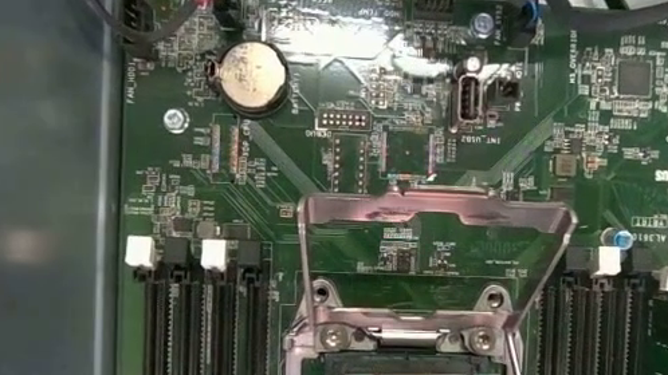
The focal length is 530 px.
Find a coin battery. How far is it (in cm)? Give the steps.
Position in the image: (252, 77)
Edges: (235, 44), (269, 111)
Span in the image = sqrt((269 - 235)^2 + (111 - 44)^2) = 75 px
True span ≈ 2.2 cm
Depth = focal length * true span / span in the image = 530 * 2.2 / 75 = 15.5 cm
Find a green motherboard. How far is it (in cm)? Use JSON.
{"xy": [366, 153], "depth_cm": 17.0}
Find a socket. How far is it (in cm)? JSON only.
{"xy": [382, 366], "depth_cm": 15.8}
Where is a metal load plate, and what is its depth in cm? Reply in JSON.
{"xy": [433, 206], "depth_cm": 17.2}
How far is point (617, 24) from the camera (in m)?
0.165
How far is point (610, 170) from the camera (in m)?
0.176
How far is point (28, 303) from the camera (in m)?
0.125
